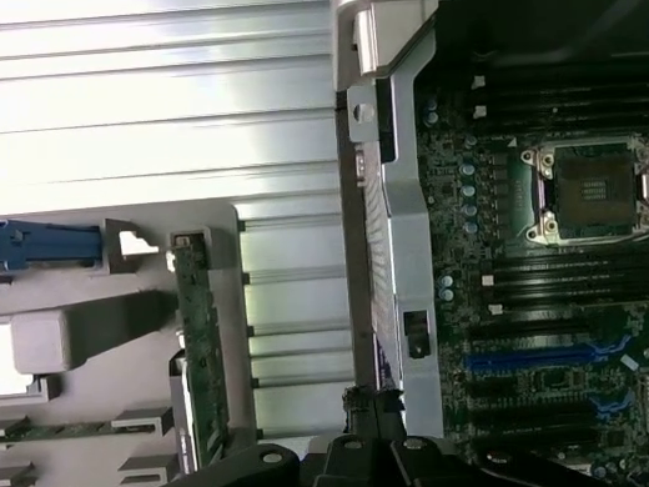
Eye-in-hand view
- The motherboard at pixel [547, 272] from the spot at pixel [451, 416], distance in centimeters? Roughly is fine. Answer in JSON.
- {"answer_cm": 13}
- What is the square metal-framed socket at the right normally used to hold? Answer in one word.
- Processor
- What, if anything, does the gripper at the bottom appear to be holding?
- The gripper does not appear to be holding anything.
- Can you tell how far the motherboard at pixel [547, 272] is from the camera in centimeters? Roughly is fine. Answer in JSON.
- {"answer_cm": 35}
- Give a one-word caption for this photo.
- Electronics
- How far is it from the processor socket at pixel [590, 189] over to the spot at pixel [414, 177] in centimeters? Roughly is fine. Answer in JSON.
- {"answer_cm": 20}
